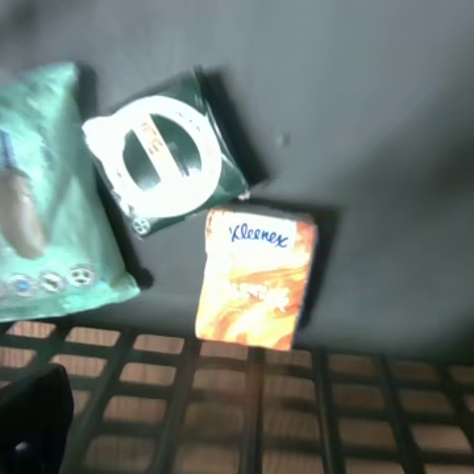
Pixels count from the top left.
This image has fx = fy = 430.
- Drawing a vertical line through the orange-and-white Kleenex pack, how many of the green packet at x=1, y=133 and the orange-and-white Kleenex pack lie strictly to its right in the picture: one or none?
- none
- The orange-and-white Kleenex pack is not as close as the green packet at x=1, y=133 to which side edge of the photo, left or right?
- left
